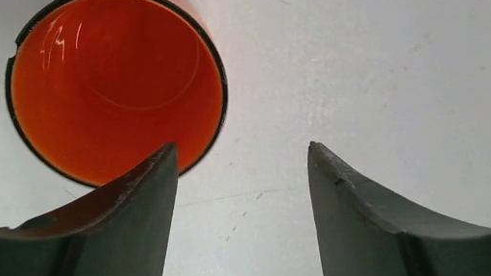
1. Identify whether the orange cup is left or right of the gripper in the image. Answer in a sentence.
I'm going with left.
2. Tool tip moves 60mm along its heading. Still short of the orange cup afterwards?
Yep
